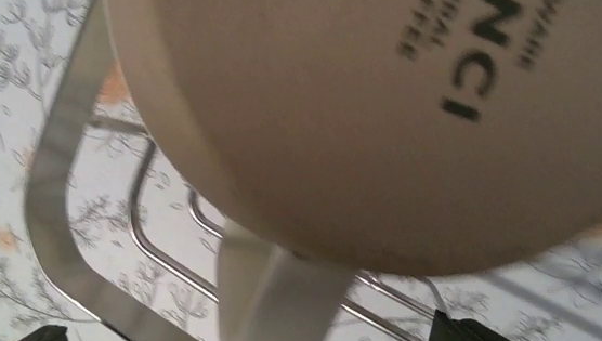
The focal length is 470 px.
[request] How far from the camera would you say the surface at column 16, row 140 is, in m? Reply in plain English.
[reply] About 0.238 m.
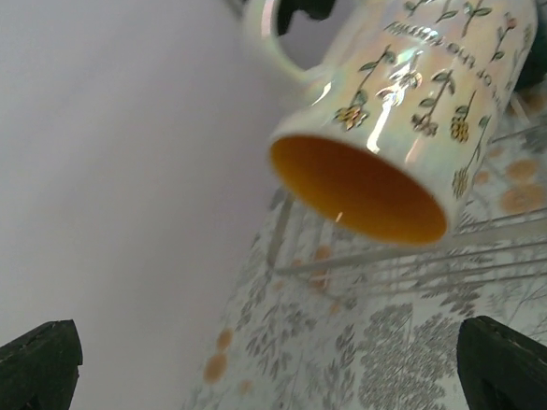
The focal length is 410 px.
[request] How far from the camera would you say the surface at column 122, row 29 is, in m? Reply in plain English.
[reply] About 0.546 m.
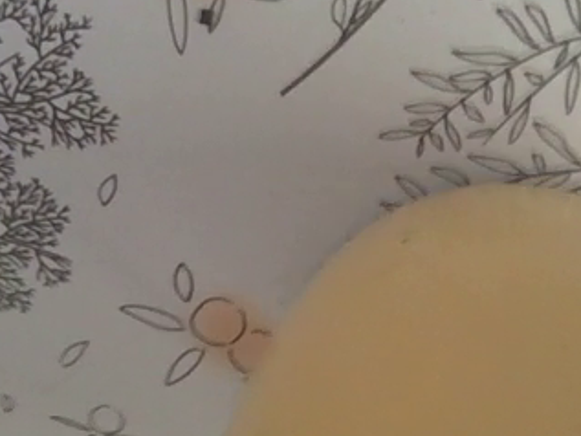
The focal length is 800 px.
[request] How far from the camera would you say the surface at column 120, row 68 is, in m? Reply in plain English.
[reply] About 0.115 m.
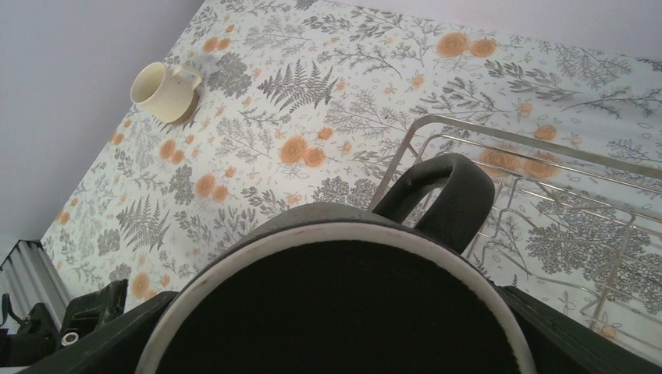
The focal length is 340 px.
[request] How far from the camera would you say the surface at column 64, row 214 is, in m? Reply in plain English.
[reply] About 0.722 m.
